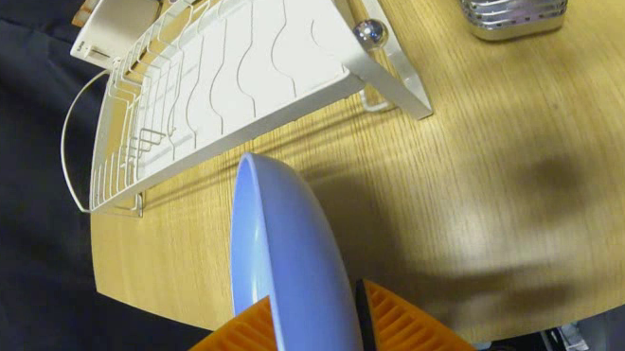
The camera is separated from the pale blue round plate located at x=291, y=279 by four inches.
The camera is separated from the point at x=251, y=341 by four inches.
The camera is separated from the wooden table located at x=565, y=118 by five inches.
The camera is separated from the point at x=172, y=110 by fifteen inches.
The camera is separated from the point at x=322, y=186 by nine inches.
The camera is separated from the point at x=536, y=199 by six inches.
